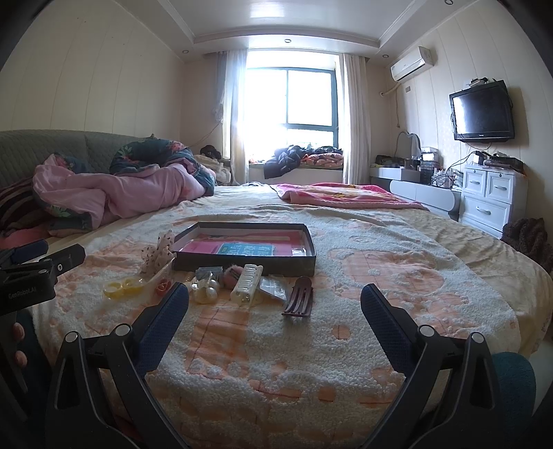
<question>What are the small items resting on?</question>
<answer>They are resting on a bed with a pale, patterned cover.</answer>
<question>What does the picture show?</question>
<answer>A bedroom seen from over a bed, with a shallow dark box and a group of small items on the bedspread, and black gripper fingers in the foreground.</answer>
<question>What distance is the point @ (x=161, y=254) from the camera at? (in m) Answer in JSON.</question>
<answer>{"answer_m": 0.323}</answer>
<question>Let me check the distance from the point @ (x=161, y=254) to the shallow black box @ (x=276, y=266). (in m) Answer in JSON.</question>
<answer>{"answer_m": 0.200}</answer>
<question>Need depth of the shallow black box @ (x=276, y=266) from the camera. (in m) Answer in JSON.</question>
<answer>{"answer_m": 0.358}</answer>
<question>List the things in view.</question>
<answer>Bed, shallow box, small items, dark fork-like object, heaped bedding, window, curtains, wall-mounted screen, air conditioner, white drawers, black grippers.</answer>
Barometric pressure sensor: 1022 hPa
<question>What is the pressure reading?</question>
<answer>The pressure reading is 1022 hPa.</answer>
